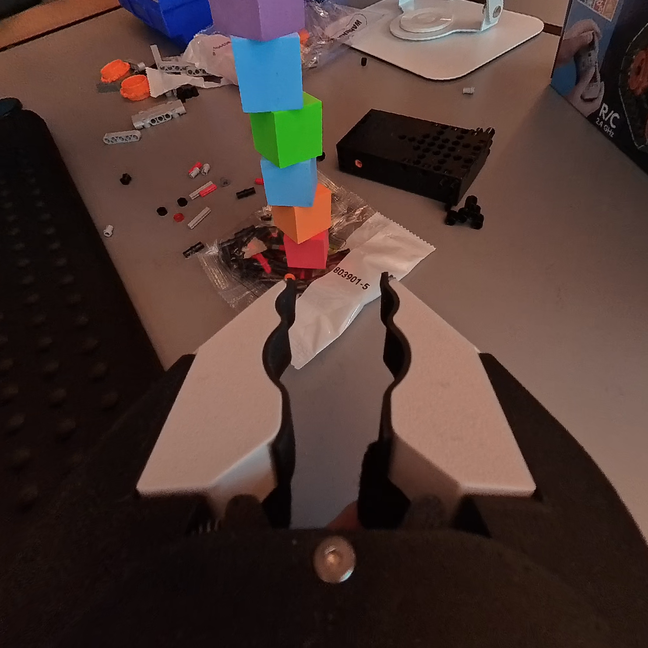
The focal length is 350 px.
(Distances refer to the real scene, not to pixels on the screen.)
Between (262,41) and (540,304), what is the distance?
0.193 metres

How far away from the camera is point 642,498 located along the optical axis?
0.486ft

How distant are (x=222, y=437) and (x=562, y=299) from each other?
211 mm

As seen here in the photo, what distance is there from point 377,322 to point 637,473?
0.141m

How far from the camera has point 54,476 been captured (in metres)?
0.177

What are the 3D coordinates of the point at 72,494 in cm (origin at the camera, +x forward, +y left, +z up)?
(6.3, 4.3, -2.9)

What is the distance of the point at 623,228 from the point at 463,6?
1.283ft

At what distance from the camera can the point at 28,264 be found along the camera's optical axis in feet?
0.863

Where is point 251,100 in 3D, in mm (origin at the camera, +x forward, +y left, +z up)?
(145, 29, 93)

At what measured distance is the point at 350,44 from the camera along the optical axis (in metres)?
0.409

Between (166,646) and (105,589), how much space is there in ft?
0.038

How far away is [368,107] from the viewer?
34.4cm

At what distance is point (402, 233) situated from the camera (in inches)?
9.63

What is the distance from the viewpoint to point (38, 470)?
18.0 cm

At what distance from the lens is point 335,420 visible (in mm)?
188

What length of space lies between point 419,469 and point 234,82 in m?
0.459

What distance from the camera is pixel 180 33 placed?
1.472ft

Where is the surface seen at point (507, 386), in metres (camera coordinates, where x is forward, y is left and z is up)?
(0.082, -0.044, -0.015)
